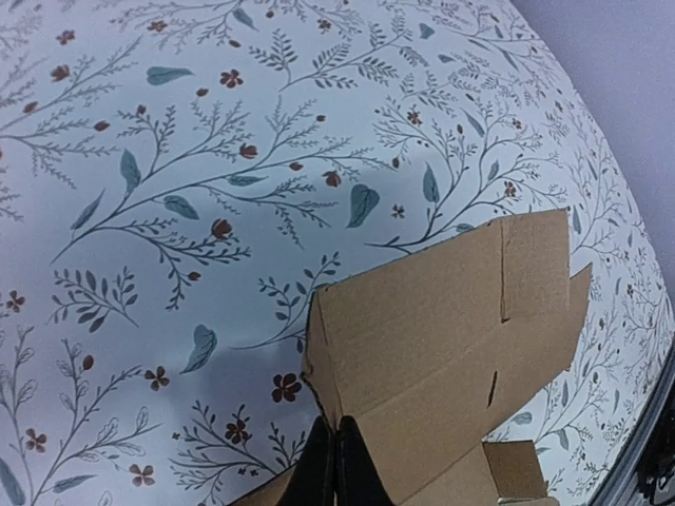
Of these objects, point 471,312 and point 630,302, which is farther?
point 630,302

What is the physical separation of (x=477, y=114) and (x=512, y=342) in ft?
0.711

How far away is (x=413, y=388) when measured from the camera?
0.455ft

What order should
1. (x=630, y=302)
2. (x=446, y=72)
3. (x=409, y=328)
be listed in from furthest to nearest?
(x=630, y=302), (x=446, y=72), (x=409, y=328)

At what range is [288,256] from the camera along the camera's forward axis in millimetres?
202

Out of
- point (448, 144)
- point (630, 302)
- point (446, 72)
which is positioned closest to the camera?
point (448, 144)

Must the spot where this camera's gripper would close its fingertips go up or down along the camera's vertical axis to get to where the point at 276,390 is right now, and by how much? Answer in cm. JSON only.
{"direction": "down", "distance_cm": 2.4}

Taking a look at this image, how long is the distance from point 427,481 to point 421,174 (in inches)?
8.13

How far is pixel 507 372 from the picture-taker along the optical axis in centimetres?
18.7

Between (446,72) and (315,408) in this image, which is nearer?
(315,408)

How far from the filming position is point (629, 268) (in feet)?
1.134

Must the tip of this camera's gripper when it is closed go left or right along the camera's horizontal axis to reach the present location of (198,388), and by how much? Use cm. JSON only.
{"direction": "left", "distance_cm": 7.0}

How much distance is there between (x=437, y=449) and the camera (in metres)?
0.168

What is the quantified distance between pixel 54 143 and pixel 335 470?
8.98 inches

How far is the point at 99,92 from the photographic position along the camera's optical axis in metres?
0.186

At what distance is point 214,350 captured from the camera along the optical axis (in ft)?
0.572

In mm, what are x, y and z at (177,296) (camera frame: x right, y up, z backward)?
(-82, -26, -175)

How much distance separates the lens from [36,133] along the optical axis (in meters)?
0.164

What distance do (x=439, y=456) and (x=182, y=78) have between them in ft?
0.935

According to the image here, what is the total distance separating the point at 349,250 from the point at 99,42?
23.6 cm

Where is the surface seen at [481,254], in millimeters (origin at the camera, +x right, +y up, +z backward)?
(65, -3, -150)

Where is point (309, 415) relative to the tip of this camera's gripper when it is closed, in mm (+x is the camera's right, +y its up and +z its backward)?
(-14, -39, -89)

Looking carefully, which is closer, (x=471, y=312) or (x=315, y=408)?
(x=471, y=312)

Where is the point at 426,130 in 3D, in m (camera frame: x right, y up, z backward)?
(0.073, 0.093, -0.270)

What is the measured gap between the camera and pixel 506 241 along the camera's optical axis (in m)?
0.158

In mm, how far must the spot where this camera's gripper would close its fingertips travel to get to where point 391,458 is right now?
73

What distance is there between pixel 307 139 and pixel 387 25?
0.560 feet
